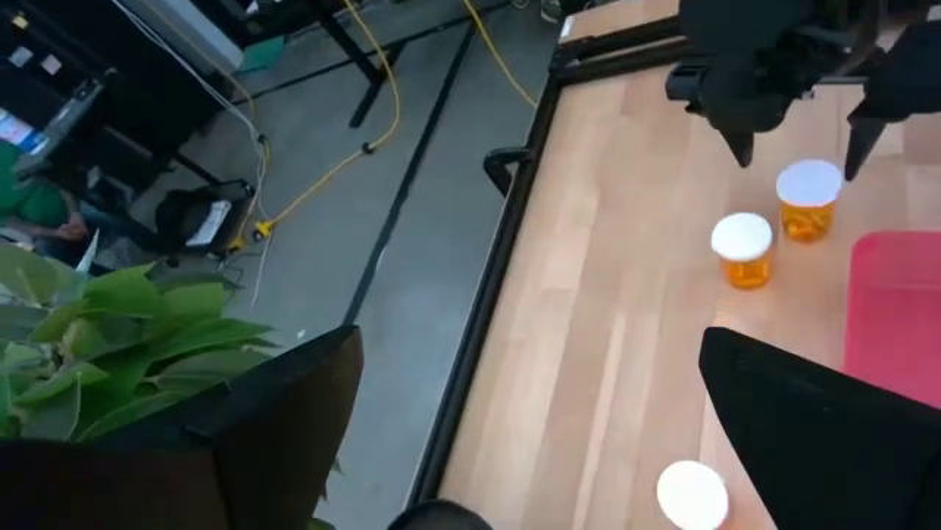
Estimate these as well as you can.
How far is the white cap seen at <812, 177> from me, looking through this camera? No need to be exact. Spell it out.

Forty centimetres.

How big is the sideways gap from the hand to the white cap seen at <812, 177>, and which way? No need to be exact. Spell it out.

Right by twenty-seven centimetres.

